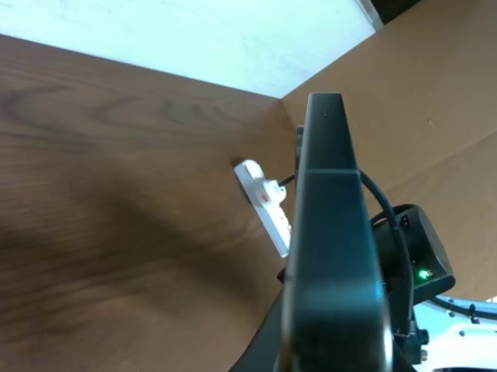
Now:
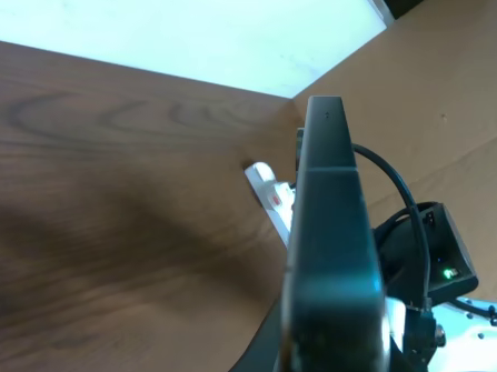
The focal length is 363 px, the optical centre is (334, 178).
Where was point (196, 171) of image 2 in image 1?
[186, 167]
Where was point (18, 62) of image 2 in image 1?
[12, 55]
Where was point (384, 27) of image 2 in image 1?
[373, 31]
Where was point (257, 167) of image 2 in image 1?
[246, 164]
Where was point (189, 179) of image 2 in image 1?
[180, 174]
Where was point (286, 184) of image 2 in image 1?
[274, 182]
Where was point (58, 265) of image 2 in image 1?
[51, 254]
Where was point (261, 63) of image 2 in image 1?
[252, 63]
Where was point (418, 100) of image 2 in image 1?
[405, 103]
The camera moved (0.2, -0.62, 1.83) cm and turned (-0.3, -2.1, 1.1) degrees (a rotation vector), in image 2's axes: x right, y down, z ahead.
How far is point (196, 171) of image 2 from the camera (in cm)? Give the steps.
Same point in image 1: (186, 167)
Lens distortion: small
With the camera's turn undone = (186, 167) rotated by (0.3, 2.1, -1.1) degrees = (201, 168)
Parallax in x = 201 − 196 = 5 px, too small to triangulate
Depth by eye ≈ 59.3 cm
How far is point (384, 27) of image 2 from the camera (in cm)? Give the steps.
Same point in image 1: (373, 31)
Lens distortion: small
With the camera's turn undone = (373, 31) rotated by (0.3, 2.1, -1.1) degrees = (384, 27)
Parallax in x = 384 − 384 = 0 px, too small to triangulate
Depth by eye ≈ 100.8 cm
